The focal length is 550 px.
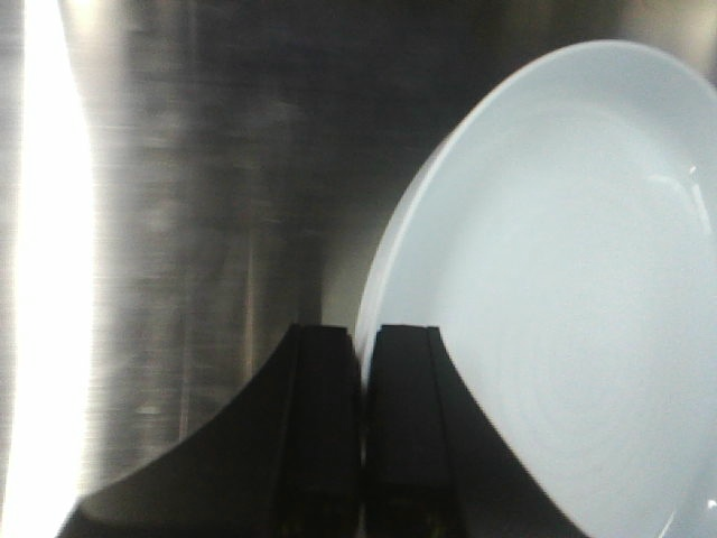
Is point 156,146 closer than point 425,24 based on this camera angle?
Yes

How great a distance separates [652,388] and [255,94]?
0.194 m

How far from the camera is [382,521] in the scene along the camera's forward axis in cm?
7.4

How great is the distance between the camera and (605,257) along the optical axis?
0.168m

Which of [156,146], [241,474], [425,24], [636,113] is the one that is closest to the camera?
[241,474]

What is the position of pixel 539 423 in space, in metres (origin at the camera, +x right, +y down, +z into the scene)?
(0.055, 0.051, 0.161)

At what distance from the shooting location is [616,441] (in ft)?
0.559

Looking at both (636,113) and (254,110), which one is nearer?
(636,113)

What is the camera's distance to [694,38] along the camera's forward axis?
27.9 cm

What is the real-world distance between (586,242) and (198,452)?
0.132 meters

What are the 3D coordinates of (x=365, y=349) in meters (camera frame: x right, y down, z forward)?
(0.004, 0.020, 0.105)

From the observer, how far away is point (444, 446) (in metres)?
0.077

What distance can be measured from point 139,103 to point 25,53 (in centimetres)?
5.3

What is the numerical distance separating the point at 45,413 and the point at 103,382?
0.079ft

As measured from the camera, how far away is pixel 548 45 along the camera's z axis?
27.2 cm

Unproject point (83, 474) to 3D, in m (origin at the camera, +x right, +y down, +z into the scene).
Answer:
(-0.104, 0.091, 0.223)

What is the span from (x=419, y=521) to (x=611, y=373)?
0.403ft

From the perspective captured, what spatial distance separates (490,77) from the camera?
266mm

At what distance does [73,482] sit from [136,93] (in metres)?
0.164

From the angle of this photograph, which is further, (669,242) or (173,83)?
(173,83)

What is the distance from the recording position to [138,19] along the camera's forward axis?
0.254 metres

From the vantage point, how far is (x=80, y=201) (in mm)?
238

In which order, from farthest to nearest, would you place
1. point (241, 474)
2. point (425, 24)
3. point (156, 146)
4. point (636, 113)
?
point (425, 24)
point (156, 146)
point (636, 113)
point (241, 474)
